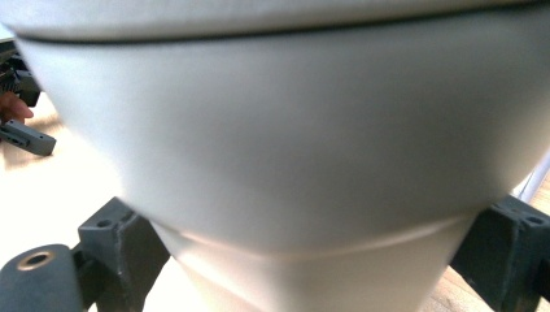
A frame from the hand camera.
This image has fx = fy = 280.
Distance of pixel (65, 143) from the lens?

Roughly 29.5 centimetres from the viewpoint.

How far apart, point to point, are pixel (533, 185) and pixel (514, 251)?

About 13.8 centimetres.

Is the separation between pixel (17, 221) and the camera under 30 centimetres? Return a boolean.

True

